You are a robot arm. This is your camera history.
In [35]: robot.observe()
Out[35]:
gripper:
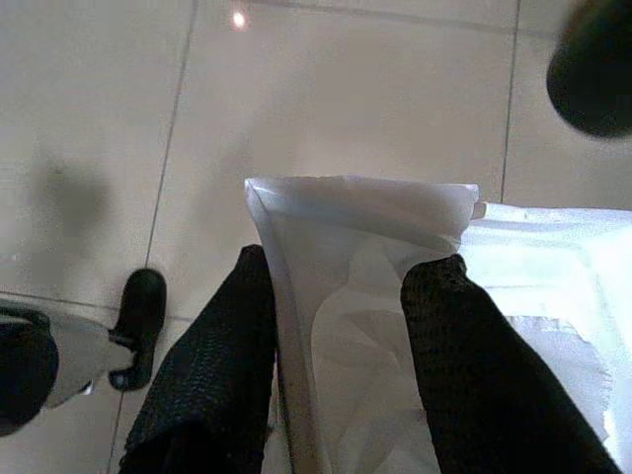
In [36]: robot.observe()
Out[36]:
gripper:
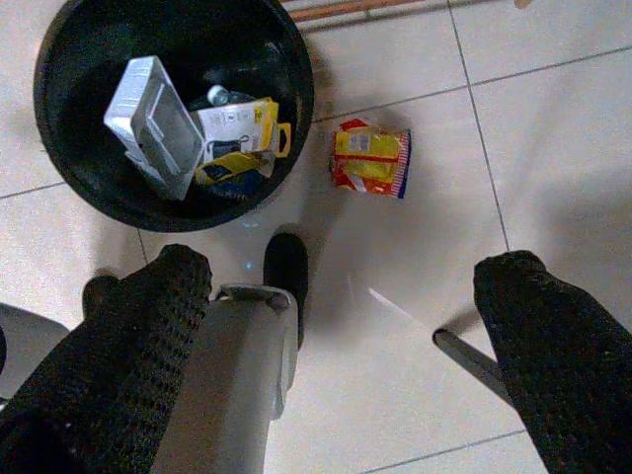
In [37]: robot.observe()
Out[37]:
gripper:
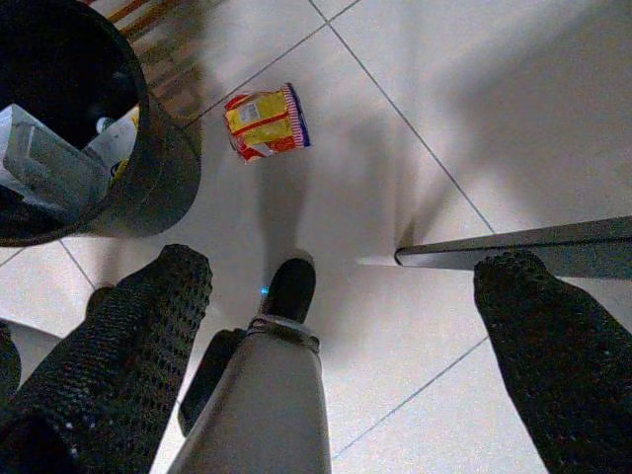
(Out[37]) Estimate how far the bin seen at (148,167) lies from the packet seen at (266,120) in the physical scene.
222mm
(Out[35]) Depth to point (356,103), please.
Around 663mm.
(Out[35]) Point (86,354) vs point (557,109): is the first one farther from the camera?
No
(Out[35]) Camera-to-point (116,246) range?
About 622mm.
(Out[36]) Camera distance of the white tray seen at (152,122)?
About 445mm from the camera.
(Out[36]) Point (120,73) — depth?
Close to 450mm.
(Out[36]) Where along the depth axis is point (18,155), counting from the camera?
Close to 589mm.
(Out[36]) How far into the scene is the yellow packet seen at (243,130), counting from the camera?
The yellow packet seen at (243,130) sits about 526mm away.
